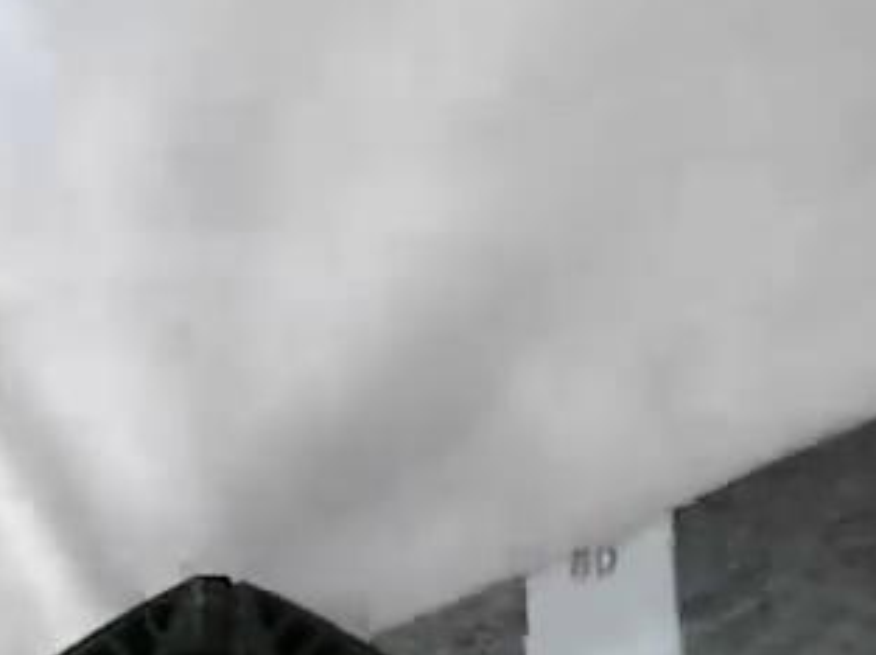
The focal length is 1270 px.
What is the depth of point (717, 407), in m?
0.140
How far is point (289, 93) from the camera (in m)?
0.114
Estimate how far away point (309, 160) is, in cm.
11.9
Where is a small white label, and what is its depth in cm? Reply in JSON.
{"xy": [605, 636], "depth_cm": 17.1}
